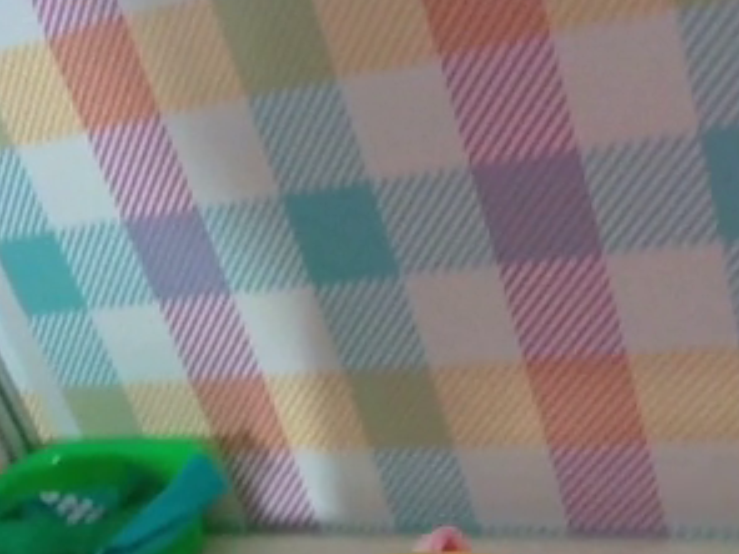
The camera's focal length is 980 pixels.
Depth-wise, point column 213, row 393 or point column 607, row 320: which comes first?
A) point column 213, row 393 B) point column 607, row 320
B
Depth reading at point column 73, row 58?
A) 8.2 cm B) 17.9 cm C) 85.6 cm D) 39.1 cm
C
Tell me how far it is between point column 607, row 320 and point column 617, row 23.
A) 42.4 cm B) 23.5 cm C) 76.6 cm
B
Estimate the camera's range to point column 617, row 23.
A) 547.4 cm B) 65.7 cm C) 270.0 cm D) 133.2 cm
B
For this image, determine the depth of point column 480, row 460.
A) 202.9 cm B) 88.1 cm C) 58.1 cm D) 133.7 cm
B
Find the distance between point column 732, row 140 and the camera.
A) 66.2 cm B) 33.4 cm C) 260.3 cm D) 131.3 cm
A
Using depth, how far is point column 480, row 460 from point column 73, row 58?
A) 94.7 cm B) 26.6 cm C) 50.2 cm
C
